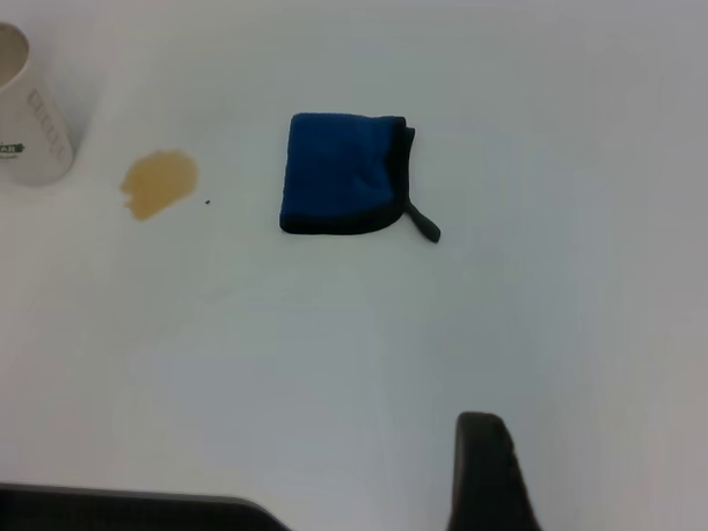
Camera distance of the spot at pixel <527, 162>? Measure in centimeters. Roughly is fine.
about 60 centimeters
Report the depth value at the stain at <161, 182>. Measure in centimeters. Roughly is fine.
about 61 centimeters
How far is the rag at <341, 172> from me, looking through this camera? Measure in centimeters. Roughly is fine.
about 60 centimeters
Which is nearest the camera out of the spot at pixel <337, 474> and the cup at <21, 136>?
the spot at pixel <337, 474>
